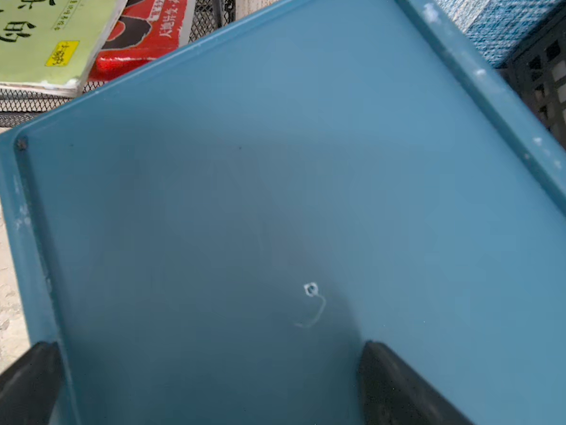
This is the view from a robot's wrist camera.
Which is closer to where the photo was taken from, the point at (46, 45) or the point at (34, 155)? the point at (34, 155)
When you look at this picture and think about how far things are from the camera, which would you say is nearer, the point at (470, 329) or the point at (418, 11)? the point at (470, 329)
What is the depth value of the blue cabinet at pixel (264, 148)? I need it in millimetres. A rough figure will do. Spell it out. one hundred sixteen millimetres
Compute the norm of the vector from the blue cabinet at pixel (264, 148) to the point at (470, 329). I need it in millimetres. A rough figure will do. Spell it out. seventy-six millimetres
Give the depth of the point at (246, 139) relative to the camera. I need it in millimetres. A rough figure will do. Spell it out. one hundred sixteen millimetres
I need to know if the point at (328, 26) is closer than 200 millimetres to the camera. yes
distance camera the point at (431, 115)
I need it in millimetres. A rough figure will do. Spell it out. one hundred twenty-one millimetres
